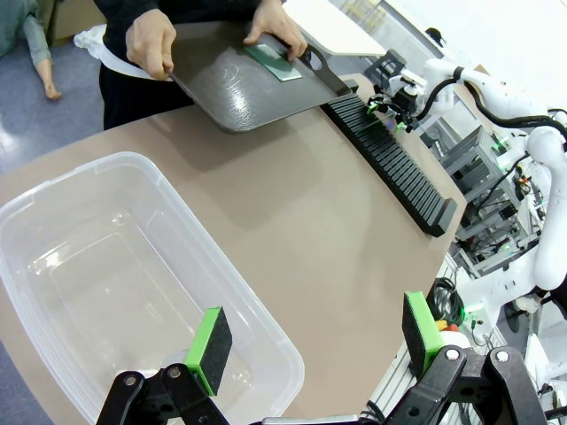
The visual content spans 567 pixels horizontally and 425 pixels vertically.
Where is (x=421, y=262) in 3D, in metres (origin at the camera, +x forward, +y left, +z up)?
(0.694, -0.319, -0.105)

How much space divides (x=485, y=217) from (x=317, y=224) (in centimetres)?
238.5

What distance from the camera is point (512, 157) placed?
2.035 m

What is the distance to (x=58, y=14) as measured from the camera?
1313mm

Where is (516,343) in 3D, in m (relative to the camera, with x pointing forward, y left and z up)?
(2.433, -2.335, -1.260)

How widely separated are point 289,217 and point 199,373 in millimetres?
461

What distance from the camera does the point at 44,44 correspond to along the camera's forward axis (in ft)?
4.322

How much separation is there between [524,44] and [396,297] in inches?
147.77

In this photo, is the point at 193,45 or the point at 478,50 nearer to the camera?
the point at 193,45

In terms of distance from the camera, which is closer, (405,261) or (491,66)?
(405,261)

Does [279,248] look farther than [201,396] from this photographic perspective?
Yes

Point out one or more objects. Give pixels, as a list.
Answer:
- clear box [97, 275]

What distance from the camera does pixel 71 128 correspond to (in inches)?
53.76

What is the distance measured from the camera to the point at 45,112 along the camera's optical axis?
1317mm

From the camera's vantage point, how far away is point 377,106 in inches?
33.78

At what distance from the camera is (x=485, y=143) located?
222.9 centimetres

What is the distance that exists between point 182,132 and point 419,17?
3932 mm

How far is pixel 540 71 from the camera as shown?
8.140ft
